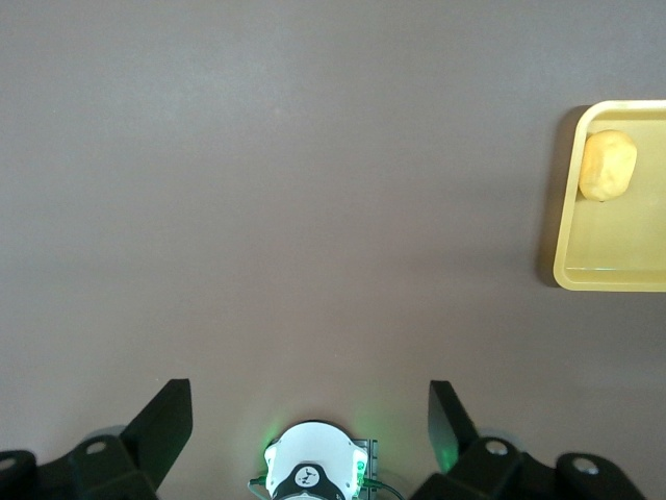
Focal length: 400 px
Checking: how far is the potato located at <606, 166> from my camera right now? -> 51.9 cm.
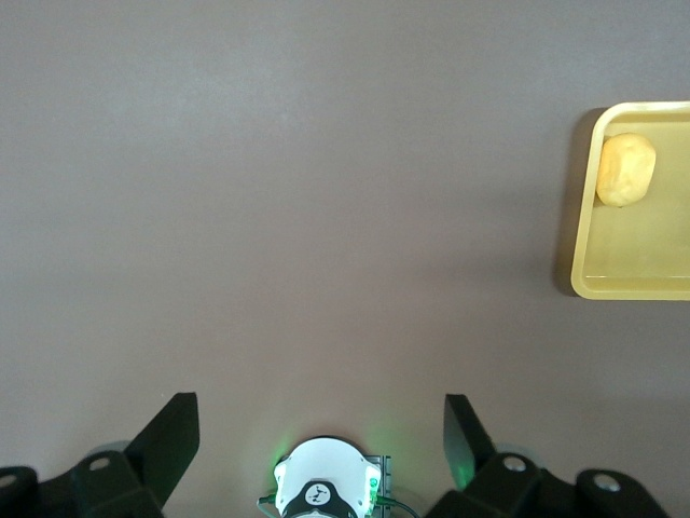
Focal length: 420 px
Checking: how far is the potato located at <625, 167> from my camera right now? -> 51.8 cm.
